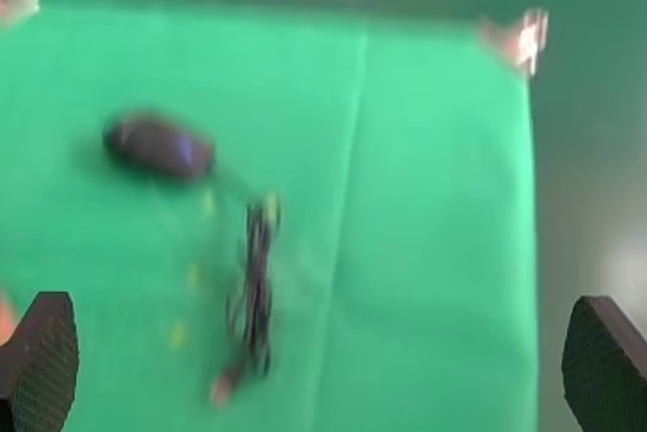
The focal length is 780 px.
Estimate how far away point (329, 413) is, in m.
0.540
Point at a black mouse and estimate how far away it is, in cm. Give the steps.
Position in the image: (153, 146)
Opposite edges: (107, 129), (213, 159)
Size in pixels = sqrt((213 - 107)**2 + (159 - 129)**2) = 110 px
Actual size ~ 9.7 cm
Distance from the camera = focal length * actual size / size in pixels = 780 * 9.7 / 110 = 68.8 cm
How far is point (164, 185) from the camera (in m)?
0.662
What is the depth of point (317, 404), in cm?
54.3
